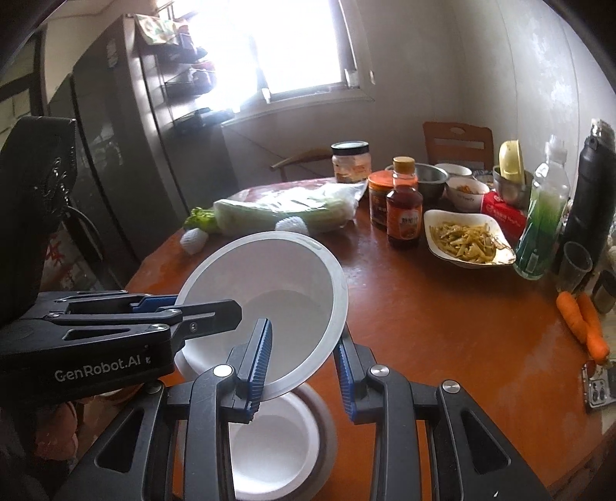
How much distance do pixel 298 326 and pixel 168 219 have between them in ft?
3.343

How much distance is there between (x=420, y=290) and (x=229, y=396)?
309 mm

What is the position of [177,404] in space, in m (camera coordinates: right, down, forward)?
(-0.043, 0.048, 0.062)

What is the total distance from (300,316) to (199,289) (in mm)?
70

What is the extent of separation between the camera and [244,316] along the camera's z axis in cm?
16.5

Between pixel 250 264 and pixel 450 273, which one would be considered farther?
pixel 450 273

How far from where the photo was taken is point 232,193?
1.389m

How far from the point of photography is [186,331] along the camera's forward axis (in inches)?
4.15

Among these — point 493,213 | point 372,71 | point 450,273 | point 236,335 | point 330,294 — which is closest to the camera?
point 330,294

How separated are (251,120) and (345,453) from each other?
59.71 inches

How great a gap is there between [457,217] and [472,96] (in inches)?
46.09

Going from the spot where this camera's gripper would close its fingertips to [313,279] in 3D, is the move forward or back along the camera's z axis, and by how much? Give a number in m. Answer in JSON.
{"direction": "forward", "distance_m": 0.020}

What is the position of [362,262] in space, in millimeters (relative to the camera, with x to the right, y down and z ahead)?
(96, -2, 384)

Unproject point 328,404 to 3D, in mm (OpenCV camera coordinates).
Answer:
(26, 146, 214)

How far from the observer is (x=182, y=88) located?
786 mm

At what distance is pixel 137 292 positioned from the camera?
1.425ft

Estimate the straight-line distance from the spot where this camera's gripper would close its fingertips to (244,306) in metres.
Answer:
0.060

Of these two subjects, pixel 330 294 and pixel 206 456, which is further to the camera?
pixel 330 294

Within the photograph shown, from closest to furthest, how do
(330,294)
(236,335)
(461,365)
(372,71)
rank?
(330,294) < (236,335) < (461,365) < (372,71)

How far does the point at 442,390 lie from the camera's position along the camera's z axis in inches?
2.42

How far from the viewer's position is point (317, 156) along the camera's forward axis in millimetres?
1252

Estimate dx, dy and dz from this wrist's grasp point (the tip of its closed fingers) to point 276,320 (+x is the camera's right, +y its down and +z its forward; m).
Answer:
(-0.020, 0.002, 0.029)

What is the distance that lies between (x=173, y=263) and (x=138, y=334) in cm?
50.2

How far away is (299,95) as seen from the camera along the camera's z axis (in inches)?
45.28

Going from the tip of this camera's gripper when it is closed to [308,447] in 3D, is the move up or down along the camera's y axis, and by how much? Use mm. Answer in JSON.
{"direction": "down", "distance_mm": 97}

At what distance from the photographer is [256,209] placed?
17.55 inches
